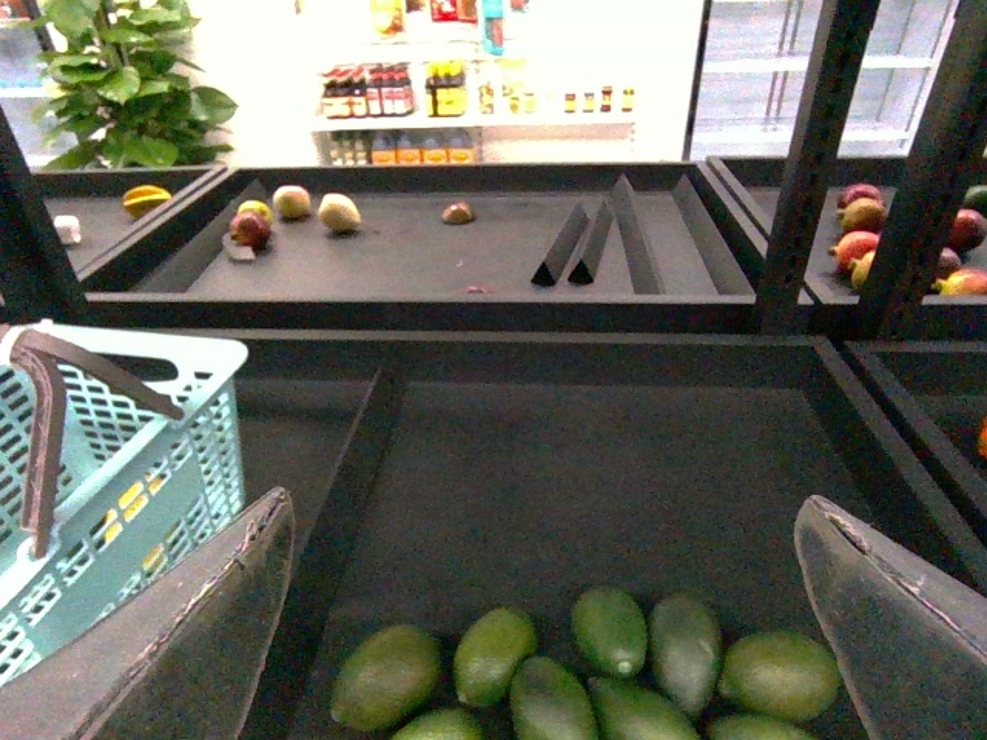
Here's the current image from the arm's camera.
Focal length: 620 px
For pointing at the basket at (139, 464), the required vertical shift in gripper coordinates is down.
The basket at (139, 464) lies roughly 15.9 inches from the fingertips.
